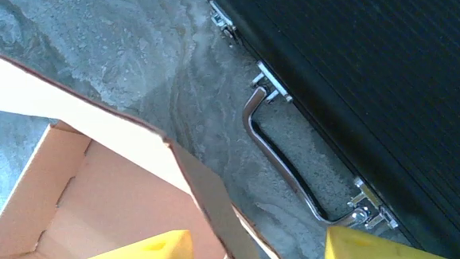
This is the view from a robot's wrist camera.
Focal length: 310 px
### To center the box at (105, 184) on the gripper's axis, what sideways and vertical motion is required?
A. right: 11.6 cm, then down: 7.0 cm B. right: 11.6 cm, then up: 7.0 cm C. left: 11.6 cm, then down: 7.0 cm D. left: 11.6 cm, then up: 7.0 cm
C.

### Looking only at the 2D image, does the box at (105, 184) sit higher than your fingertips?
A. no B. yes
B.

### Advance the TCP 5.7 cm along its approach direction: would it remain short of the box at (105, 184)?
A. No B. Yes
B.

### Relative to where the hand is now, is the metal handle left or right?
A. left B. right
B.

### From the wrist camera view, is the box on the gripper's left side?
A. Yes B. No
A.

